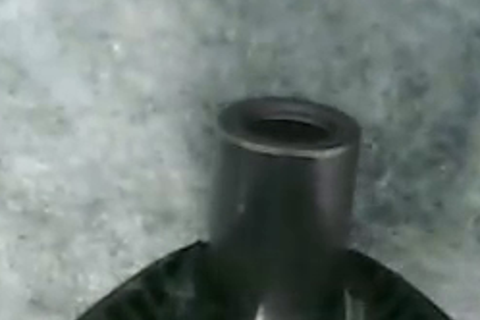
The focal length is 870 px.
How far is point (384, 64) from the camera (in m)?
0.116
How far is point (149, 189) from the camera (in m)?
0.125
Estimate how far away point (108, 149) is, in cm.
12.3
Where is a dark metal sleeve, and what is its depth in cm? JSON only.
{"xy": [286, 168], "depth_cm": 10.3}
